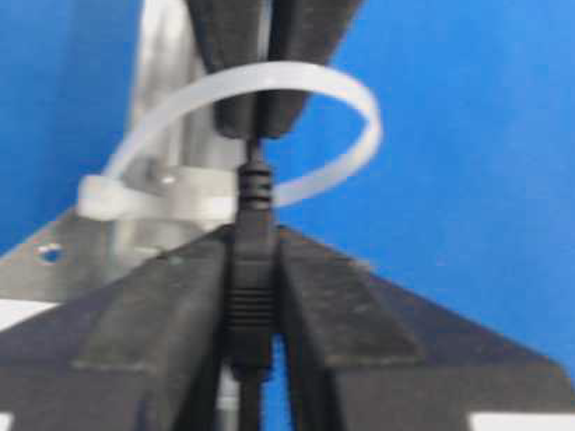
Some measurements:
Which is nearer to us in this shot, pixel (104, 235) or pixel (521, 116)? pixel (104, 235)
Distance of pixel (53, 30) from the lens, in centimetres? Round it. 23 centimetres
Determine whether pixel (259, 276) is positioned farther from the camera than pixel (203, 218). no
